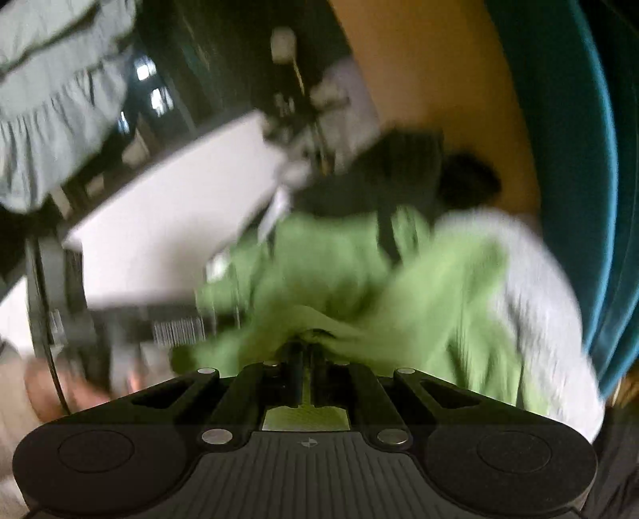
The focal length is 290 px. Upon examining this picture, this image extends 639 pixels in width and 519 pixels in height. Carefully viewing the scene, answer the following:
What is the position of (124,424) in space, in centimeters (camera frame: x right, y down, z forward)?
(-4.1, 3.3, 5.4)

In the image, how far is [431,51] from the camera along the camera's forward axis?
0.870ft

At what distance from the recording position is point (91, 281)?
1022 mm

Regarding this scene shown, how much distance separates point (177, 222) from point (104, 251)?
0.35m

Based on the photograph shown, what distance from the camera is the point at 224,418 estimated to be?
0.06 meters

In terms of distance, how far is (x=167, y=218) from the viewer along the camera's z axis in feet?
3.77

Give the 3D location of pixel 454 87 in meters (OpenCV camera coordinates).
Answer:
(0.182, -0.238, 0.278)

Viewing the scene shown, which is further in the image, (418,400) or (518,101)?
(518,101)

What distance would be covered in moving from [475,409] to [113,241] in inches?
52.50

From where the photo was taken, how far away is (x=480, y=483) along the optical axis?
38mm

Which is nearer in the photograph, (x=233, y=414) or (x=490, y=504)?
(x=490, y=504)

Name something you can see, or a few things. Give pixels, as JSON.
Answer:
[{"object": "grey fleece", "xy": [539, 288]}]

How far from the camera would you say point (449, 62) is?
0.844ft

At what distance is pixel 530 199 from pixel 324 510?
1.215ft

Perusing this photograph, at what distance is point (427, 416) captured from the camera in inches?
2.44

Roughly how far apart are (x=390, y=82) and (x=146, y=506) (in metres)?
0.48

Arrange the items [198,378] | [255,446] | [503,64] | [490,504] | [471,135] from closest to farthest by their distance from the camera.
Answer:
1. [490,504]
2. [255,446]
3. [198,378]
4. [503,64]
5. [471,135]

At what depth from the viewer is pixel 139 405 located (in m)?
0.06
